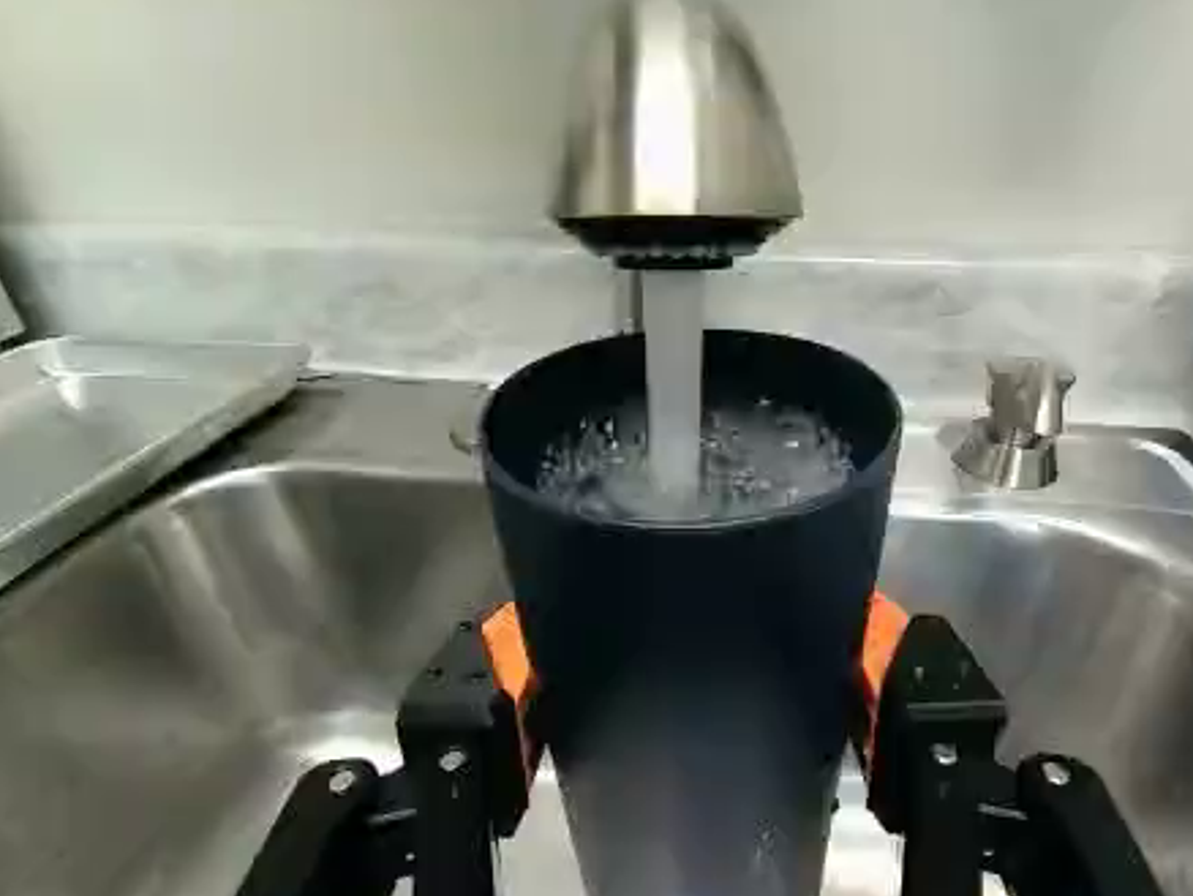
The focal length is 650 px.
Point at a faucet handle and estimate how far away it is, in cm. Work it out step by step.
Position in the image: (1028, 388)
Opposite edges: (1030, 358), (1030, 434)
Apparent size = 434 - 358 = 76 px
True size ≈ 3.9 cm
Distance from the camera = focal length * true size / apparent size = 650 * 3.9 / 76 = 33.4 cm
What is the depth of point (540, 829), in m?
0.401
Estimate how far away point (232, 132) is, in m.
0.437
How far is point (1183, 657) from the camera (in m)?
0.287
